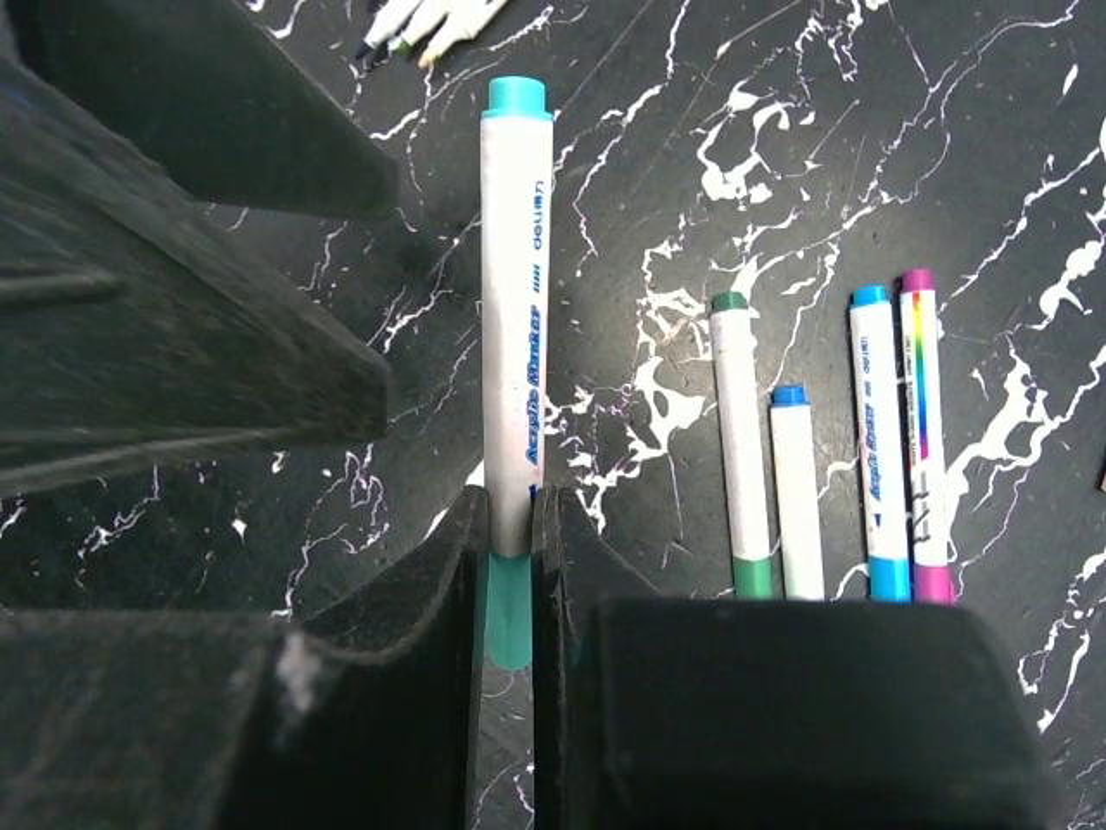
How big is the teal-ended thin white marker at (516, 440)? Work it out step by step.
True size ≈ 11.9 cm
Edges: (516, 76), (516, 668)
Size in the image = 668 - 76 = 592 px
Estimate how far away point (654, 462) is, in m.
0.25
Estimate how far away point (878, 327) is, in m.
0.23
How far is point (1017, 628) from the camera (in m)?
0.23
